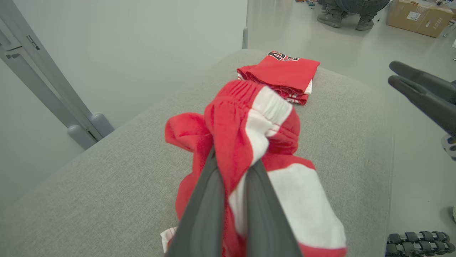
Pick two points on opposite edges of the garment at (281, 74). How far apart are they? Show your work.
Real span ≈ 16.6 cm
Edge pixels: (248, 65), (311, 84)
Apparent span = sqrt((311 - 248)^2 + (84 - 65)^2) = 66 px
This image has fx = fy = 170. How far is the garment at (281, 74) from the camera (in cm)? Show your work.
Depth = focal length * real span / apparent span = 170 * 16.6 / 66 = 42.8 cm
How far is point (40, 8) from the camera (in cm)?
35.5
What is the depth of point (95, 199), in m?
0.247
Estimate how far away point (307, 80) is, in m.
0.425
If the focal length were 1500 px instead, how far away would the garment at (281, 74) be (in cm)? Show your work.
Depth = focal length * real span / apparent span = 1500 * 16.6 / 66 = 377.3 cm
